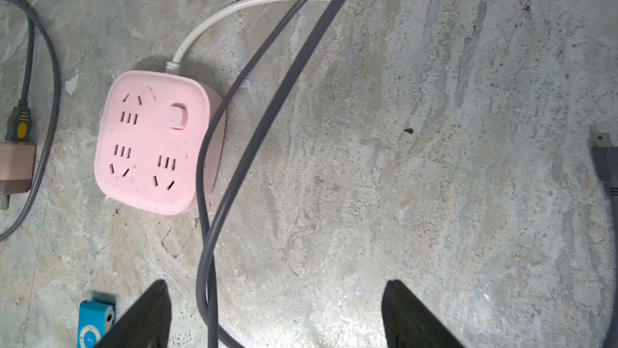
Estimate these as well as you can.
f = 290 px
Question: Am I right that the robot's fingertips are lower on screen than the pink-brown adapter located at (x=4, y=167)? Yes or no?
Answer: yes

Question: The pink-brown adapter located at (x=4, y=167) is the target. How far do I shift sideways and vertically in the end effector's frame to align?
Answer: 25.6 cm left; 6.3 cm down

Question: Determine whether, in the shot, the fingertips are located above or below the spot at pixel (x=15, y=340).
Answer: above

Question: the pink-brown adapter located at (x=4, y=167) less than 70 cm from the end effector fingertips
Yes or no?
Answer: yes

